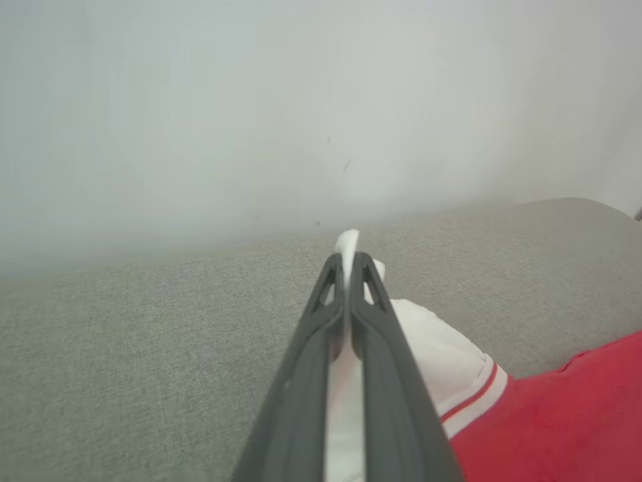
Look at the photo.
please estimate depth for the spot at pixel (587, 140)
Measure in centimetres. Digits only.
63.9

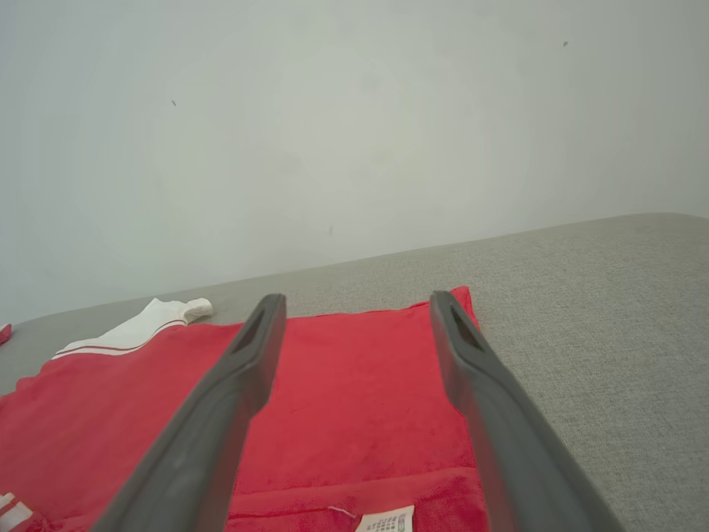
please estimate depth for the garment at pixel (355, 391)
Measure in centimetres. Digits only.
24.1

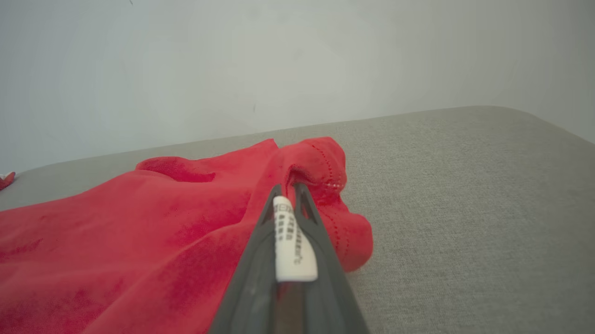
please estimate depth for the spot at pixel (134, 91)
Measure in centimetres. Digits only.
52.4

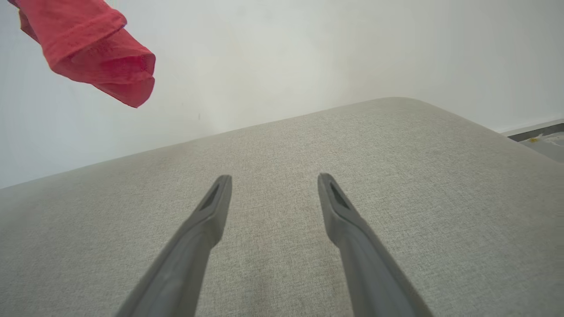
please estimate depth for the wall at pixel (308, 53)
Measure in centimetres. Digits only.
52.7

